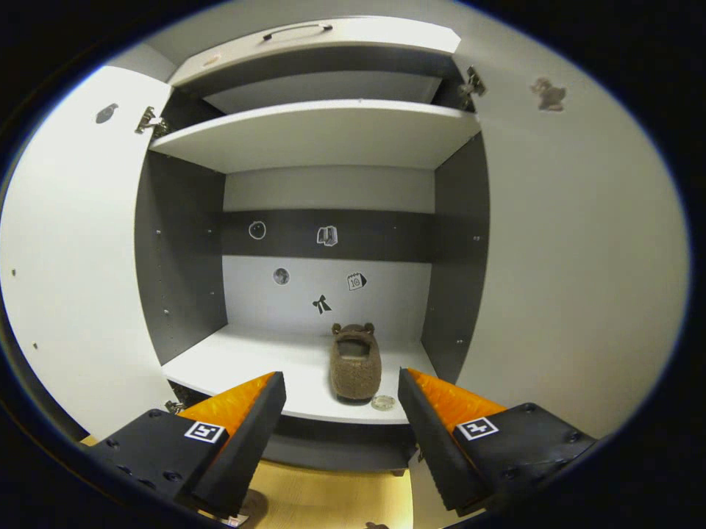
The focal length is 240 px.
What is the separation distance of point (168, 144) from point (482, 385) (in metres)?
0.567

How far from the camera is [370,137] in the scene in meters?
0.320

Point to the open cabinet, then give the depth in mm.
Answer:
(179, 257), 359 mm

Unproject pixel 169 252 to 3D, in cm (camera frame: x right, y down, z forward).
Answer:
(-33.0, -2.8, 32.7)

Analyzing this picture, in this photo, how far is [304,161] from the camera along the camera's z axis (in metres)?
0.439

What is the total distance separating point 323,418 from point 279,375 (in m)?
0.212

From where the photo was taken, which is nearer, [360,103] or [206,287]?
[360,103]

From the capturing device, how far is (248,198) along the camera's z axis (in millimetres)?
502

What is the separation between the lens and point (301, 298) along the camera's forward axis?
0.530 metres

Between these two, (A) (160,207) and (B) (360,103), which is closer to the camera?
(B) (360,103)

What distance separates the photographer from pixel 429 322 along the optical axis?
476 mm

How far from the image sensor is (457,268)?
0.350 metres

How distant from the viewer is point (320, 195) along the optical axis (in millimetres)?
501

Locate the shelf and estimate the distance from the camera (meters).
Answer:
(234, 360), 0.380 meters

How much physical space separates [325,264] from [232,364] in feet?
1.028

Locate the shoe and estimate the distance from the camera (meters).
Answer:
(354,364), 0.298 meters

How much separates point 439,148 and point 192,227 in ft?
1.647

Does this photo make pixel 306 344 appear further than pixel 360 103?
Yes

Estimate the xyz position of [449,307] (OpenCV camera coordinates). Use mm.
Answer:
(165, 81, 367)

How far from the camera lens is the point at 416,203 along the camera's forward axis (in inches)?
19.48
